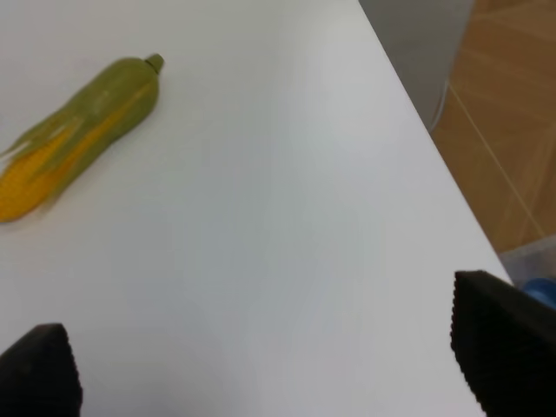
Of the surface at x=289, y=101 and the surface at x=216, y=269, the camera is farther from the surface at x=289, y=101.
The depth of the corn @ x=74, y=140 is 42.3cm.
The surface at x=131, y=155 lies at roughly 45.6cm from the camera.
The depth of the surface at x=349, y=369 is 35.0cm.
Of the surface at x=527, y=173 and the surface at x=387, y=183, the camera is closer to the surface at x=387, y=183.
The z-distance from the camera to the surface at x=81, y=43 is 53.3cm.
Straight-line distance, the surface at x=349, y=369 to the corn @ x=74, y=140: 27.6cm.
